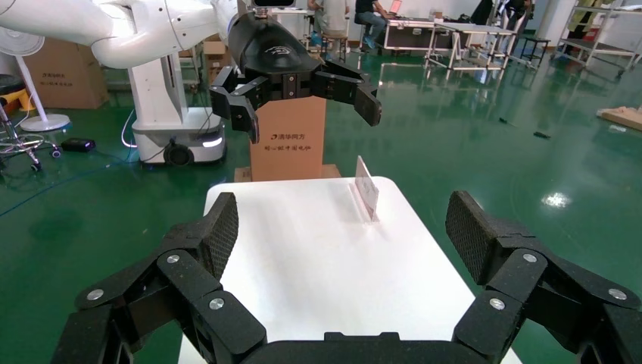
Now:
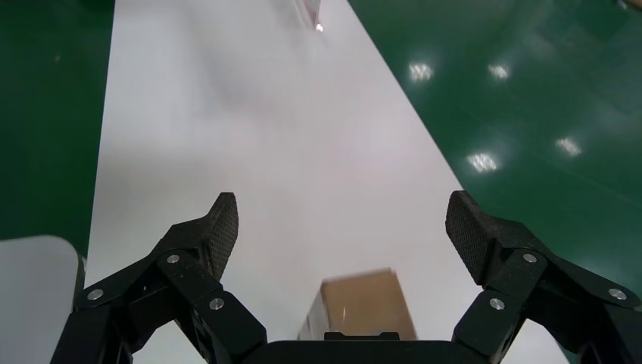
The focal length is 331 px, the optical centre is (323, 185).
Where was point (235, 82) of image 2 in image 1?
[293, 278]
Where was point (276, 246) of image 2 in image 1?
out of view
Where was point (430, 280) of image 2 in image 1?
out of view
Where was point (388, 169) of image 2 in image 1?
out of view
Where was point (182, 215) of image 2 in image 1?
out of view
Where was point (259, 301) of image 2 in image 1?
out of view
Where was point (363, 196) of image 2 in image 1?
out of view
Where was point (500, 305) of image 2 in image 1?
on the gripper
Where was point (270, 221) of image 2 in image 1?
out of view
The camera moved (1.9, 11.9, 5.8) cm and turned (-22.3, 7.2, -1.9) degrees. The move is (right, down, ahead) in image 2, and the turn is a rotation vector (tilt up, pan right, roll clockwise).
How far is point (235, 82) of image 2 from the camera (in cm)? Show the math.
In image 1: (293, 278)
Lens distortion: small
Without the rotation = (293, 278) rotated by (22.3, -7.2, 1.9) degrees = (251, 145)
Parallax in y = 145 - 82 = 63 px
Pixels from centre = 145 - 185 = -40 px
Depth = (focal length * move down - pixels from centre * move ahead) / parallax = (331 * 11.9 - (-40) * 5.8) / 63 = (3938.9 - (-232)) / 63 = 4170.9 / 63 = 66.2 cm
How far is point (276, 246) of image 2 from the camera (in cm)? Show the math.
In image 1: out of view, so can't triangulate
Depth by eye ~ 46.9 cm
